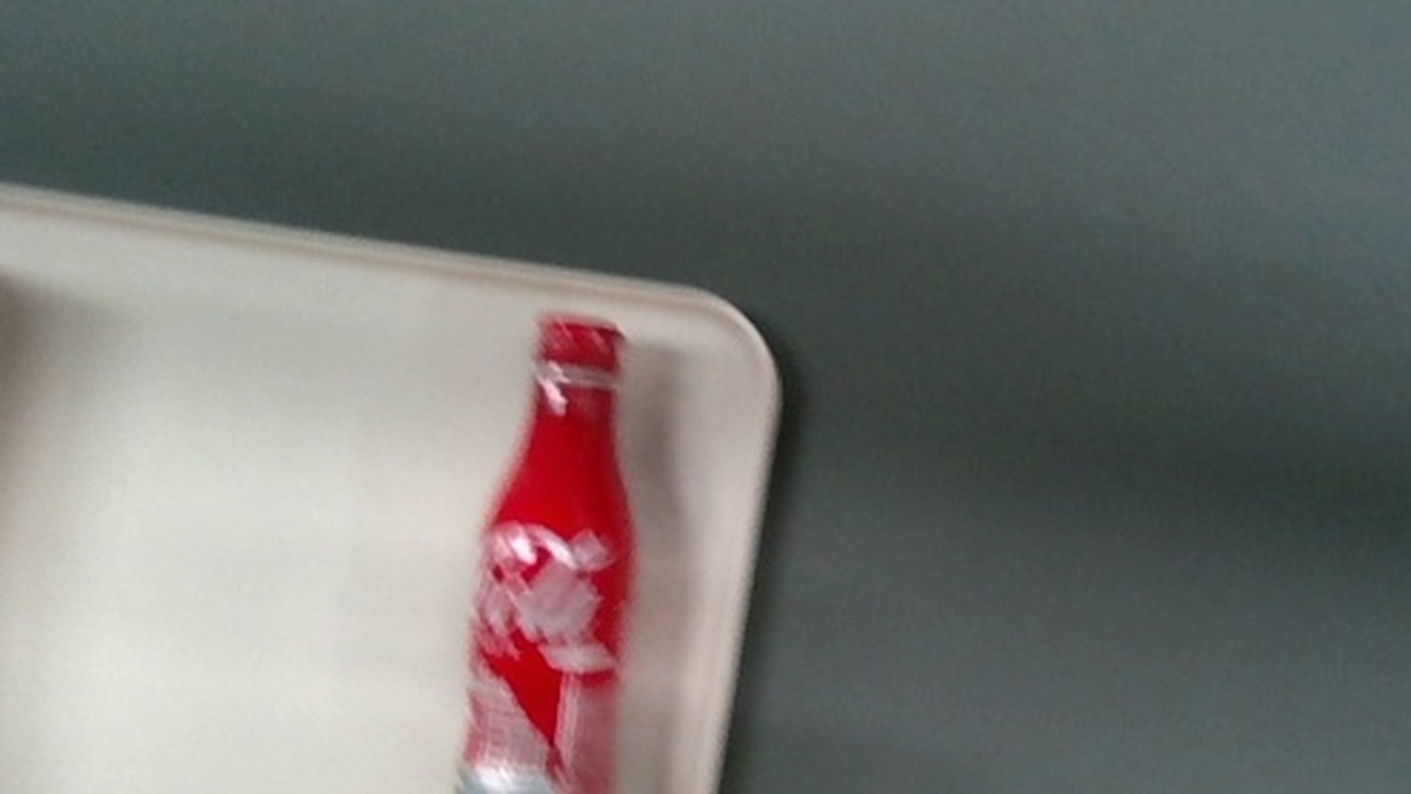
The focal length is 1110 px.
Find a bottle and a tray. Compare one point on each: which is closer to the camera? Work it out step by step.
Bottle: pixel (555, 564), depth ≈ 35.4 cm
Tray: pixel (238, 432), depth ≈ 42.2 cm
Depths: 35.4 < 42.2
Closer to the camera: bottle
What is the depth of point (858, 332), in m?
0.39
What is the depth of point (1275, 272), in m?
0.38
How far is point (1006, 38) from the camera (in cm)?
38.7
